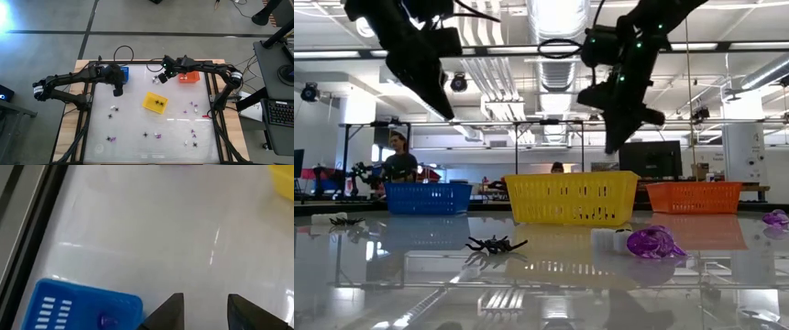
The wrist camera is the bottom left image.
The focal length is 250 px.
### Determine the left-right offset of the blue basket seen at (77, 324) from the fingertips. Report lengths in m.
left 0.131 meters

### how far ahead of the gripper tips is the blue basket seen at (77, 324) along its axis
Report lengths in m.
0.144 meters

